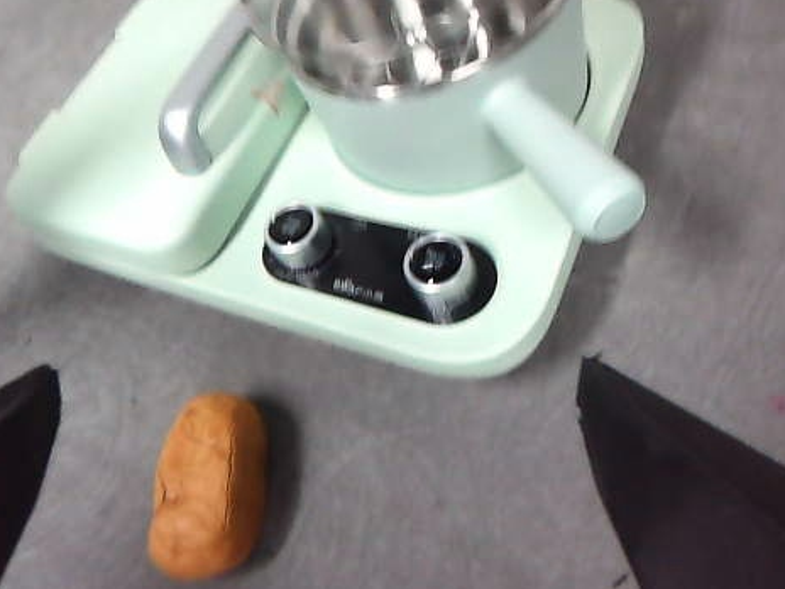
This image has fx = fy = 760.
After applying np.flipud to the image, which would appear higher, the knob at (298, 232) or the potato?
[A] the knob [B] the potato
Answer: B
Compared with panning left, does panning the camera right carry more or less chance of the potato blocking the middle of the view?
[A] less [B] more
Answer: A
